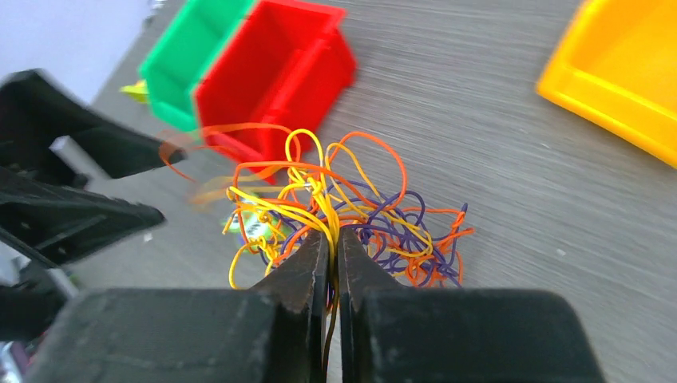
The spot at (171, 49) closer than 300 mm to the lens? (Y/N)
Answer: N
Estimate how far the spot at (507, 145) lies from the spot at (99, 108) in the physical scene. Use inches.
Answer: 25.2
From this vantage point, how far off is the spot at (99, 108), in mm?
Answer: 590
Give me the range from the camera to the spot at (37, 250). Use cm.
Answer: 22.9
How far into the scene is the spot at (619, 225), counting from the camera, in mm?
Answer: 251
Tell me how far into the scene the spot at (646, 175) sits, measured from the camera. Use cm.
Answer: 25.5
